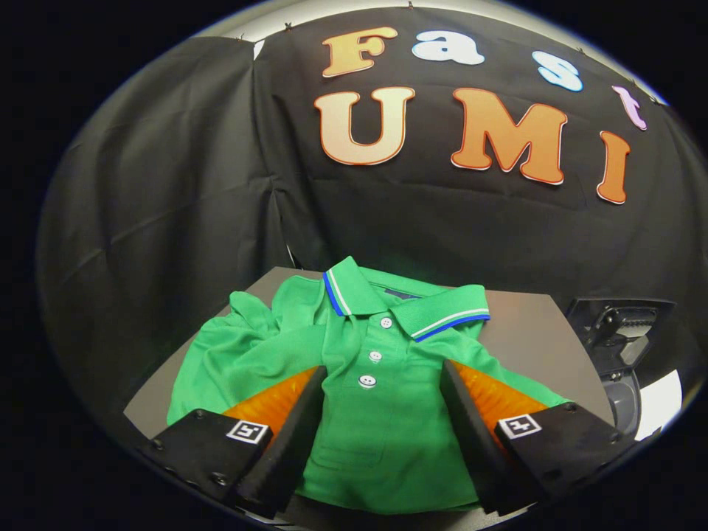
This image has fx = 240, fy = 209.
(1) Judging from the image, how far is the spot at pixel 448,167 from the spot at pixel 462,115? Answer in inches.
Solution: 8.3 inches
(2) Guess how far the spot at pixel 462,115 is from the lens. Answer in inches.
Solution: 20.1 inches
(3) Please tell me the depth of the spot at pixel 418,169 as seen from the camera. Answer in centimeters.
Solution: 64.9 centimeters
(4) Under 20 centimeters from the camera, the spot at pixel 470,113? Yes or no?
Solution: No
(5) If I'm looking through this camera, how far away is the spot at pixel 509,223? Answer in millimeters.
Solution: 635 millimeters
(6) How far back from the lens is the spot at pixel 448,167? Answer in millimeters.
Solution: 617 millimeters
